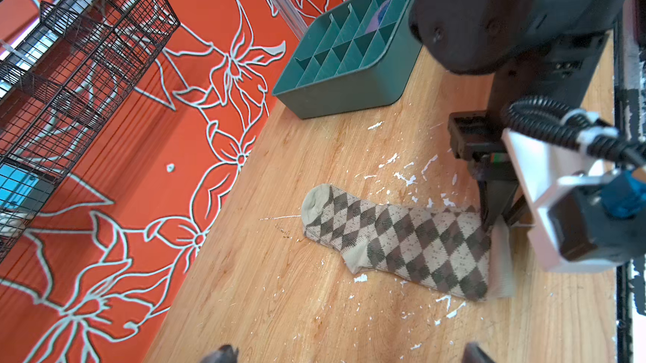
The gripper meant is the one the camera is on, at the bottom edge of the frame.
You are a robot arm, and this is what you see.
Prompt: how much do we shift the wrist sideways to center the fingers on the argyle sock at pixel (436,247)
Answer in a sentence.
Response: My estimate is 102 mm to the right.

Prompt: In the direction the gripper is pointing, how far off is the argyle sock? Tell me briefly.
Response: The argyle sock: 171 mm.

